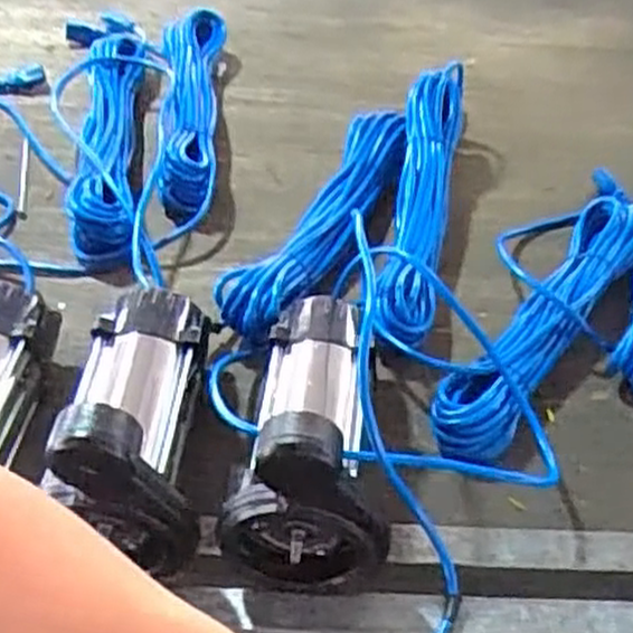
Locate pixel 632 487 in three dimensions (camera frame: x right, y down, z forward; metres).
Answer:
(0.273, 0.147, 0.719)

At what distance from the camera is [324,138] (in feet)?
3.427

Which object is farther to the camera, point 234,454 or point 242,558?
point 234,454

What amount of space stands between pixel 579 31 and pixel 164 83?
0.575 m

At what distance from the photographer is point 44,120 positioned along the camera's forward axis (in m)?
1.060

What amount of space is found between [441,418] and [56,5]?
2.758 feet

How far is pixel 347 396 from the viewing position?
73.3 centimetres

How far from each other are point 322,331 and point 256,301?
4.30 inches

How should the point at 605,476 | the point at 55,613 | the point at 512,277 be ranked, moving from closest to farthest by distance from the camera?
1. the point at 55,613
2. the point at 605,476
3. the point at 512,277

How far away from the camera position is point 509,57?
1211 millimetres

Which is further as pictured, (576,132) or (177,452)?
(576,132)

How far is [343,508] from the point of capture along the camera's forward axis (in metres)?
0.570

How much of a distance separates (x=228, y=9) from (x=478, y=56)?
15.49 inches

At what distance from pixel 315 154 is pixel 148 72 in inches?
9.01

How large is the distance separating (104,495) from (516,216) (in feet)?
1.894

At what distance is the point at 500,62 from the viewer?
1.206 m

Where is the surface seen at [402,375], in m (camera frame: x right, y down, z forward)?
(0.080, 0.055, 0.788)

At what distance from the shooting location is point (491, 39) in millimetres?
1229

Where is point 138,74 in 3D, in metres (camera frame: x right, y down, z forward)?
(-0.213, -0.289, 1.090)

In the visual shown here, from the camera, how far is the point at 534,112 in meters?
1.115

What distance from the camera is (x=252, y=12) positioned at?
4.387ft

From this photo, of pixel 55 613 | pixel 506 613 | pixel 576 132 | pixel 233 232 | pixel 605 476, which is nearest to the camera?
pixel 55 613

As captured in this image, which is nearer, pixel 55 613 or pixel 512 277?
pixel 55 613
